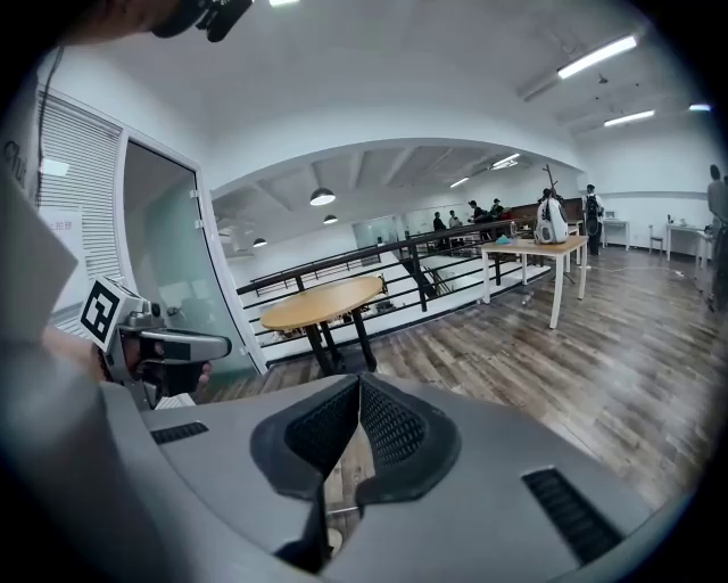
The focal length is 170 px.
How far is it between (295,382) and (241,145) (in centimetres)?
262.3

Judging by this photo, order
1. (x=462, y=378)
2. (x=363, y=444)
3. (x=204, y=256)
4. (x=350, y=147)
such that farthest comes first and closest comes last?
(x=350, y=147), (x=204, y=256), (x=462, y=378), (x=363, y=444)

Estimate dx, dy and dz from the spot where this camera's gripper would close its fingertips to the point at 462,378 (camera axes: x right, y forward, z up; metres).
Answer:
(0.743, 0.973, -0.622)

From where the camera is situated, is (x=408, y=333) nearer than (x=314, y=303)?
No

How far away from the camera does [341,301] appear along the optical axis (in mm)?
1085

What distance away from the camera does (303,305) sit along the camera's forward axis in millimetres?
1218

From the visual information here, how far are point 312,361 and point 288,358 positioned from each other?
1.113 feet

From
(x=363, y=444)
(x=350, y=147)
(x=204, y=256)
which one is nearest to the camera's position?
(x=363, y=444)

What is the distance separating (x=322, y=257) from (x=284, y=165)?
534.3 centimetres

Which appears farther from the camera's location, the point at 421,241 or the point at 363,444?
the point at 421,241

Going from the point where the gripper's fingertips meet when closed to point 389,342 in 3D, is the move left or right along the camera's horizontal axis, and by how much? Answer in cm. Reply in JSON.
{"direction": "right", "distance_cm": 30.3}

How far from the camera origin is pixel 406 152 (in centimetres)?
442.4

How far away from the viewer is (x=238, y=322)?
5.188ft

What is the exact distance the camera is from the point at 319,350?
1249 millimetres

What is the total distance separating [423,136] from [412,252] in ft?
4.82

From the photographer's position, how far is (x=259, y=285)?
176.2 cm

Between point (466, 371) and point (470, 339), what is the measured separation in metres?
0.44

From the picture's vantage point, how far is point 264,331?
1891mm

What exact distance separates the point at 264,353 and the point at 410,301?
78.07 inches

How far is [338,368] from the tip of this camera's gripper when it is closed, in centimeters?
164.1

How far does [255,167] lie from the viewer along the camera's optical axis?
57.89 inches

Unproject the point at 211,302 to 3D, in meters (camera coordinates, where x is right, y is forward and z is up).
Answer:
(-1.584, 1.457, -0.160)

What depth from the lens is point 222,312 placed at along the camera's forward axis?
4.922 feet

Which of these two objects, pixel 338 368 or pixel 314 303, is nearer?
pixel 314 303

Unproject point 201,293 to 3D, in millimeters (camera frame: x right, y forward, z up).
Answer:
(-1685, 1420, -65)

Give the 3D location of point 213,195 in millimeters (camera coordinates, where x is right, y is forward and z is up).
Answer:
(-1753, 1501, 1079)

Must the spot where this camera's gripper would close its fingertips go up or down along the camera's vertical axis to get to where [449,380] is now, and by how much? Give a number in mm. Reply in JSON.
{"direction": "down", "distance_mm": 639}
